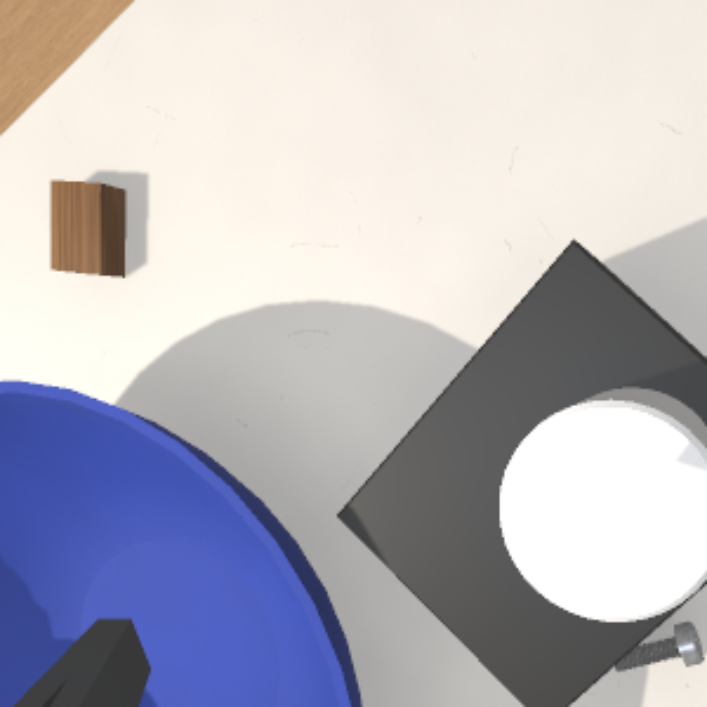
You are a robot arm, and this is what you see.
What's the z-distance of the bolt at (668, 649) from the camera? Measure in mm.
184 millimetres

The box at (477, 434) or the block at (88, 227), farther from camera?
the block

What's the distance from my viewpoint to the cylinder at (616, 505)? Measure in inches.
4.6 inches

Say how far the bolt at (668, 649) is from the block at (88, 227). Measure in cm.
21.3 centimetres

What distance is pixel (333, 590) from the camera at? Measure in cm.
23.6 centimetres

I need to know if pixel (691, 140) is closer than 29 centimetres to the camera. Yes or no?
yes

